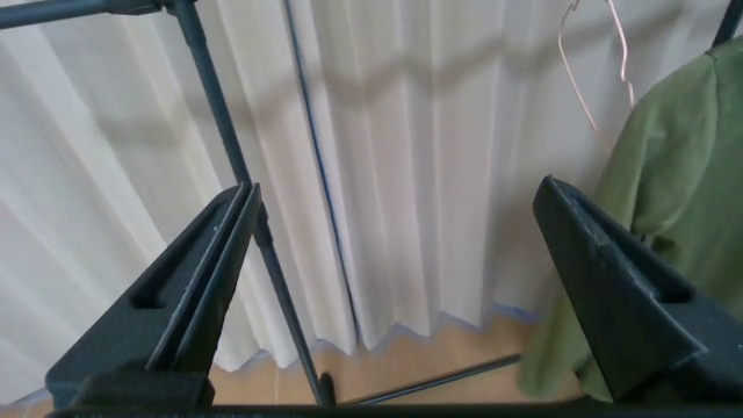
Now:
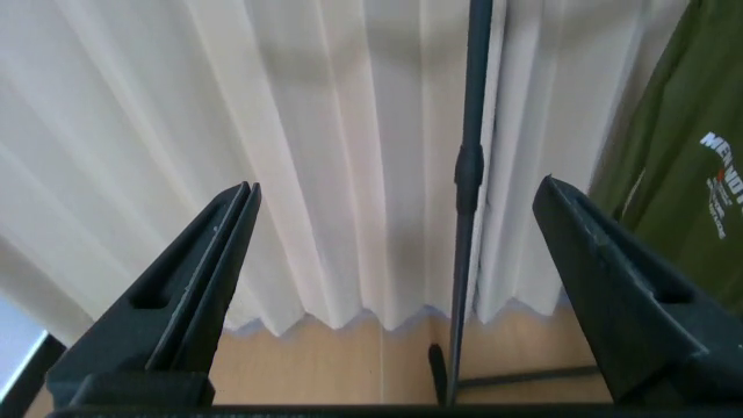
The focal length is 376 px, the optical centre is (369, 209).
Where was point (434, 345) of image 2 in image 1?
[325, 373]
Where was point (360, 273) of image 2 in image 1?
[247, 313]
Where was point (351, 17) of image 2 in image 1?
[174, 93]
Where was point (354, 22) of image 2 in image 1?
[177, 96]
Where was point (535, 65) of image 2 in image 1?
[340, 121]
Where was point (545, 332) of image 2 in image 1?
[425, 348]
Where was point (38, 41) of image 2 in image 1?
out of view
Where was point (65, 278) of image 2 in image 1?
out of view
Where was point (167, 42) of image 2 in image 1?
[10, 118]
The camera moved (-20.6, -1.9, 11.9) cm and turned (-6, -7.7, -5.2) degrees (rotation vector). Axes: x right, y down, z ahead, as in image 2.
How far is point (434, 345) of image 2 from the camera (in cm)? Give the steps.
Same point in image 1: (325, 373)
Lens distortion: small
With the camera's turn undone = (325, 373) rotated by (6, 7.7, 5.2) degrees = (364, 325)
Shift in x = 364 − 434 = -70 px
Pixels from centre = 364 − 369 = -5 px
Depth = (focal length × move right − pixels from centre × move ahead) ÷ shift = (376 × (-20.6) − (-5) × 11.9) ÷ (-70) = (-7745.6 − (-59.5)) ÷ (-70) = -7686.1 ÷ (-70) = 109.8 cm
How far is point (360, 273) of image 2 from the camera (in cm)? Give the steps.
Same point in image 1: (247, 313)
Lens distortion: small
With the camera's turn undone = (247, 313) rotated by (6, 7.7, 5.2) degrees = (296, 260)
Shift in x = 296 − 360 = -64 px
Pixels from centre = 296 − 369 = -73 px
Depth = (focal length × move right − pixels from centre × move ahead) ÷ shift = (376 × (-20.6) − (-73) × 11.9) ÷ (-64) = (-7745.6 − (-868.7)) ÷ (-64) = -6876.9 ÷ (-64) = 107.5 cm
